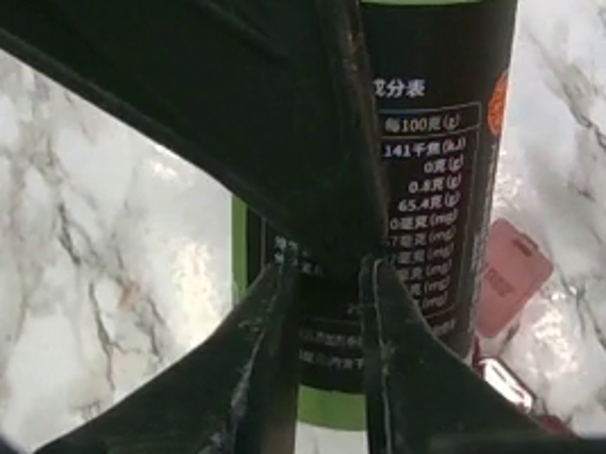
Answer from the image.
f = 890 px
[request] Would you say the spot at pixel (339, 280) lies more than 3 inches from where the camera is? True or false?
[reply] true
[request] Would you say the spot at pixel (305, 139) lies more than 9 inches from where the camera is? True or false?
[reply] false
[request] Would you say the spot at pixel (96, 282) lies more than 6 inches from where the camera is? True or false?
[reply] true
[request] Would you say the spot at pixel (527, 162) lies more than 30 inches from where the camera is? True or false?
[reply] false
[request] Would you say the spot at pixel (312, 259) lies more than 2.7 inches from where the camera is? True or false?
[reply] true
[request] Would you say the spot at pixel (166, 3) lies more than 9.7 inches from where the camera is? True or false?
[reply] false
